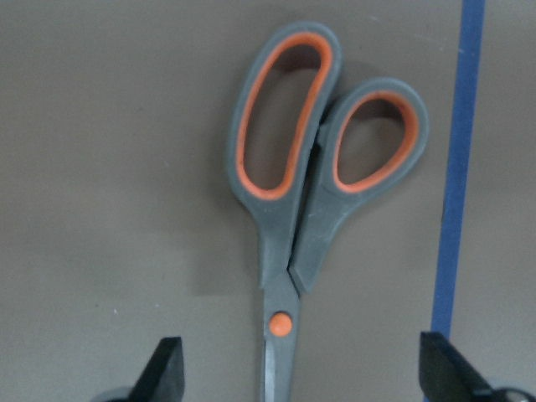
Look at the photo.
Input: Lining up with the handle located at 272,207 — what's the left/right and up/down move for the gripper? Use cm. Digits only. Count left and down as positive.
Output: (1.1, -5.6)
